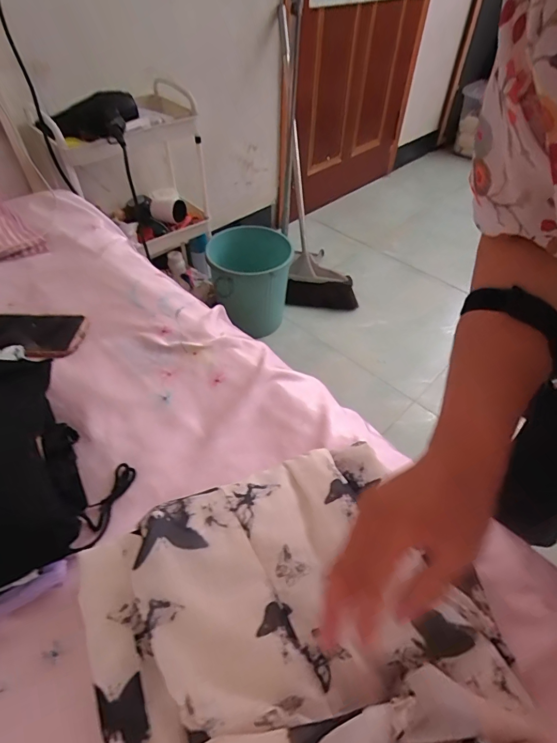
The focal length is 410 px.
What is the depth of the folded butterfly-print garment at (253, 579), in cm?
33.7
